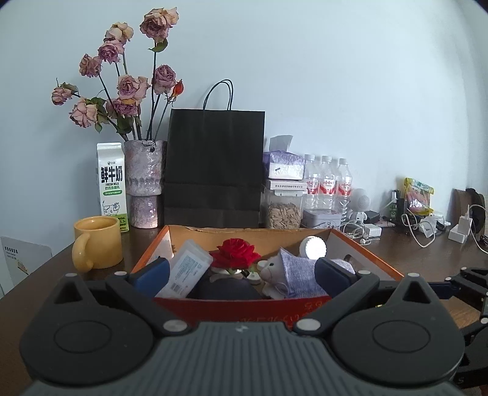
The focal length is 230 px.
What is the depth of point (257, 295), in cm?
25.8
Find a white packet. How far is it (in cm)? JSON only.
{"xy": [190, 261], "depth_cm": 25.2}
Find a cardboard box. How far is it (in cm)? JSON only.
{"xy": [267, 241], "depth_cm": 42.8}
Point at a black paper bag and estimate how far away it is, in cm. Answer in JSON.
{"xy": [214, 157], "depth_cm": 57.4}
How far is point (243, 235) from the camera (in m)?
0.421
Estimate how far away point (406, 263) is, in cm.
42.0
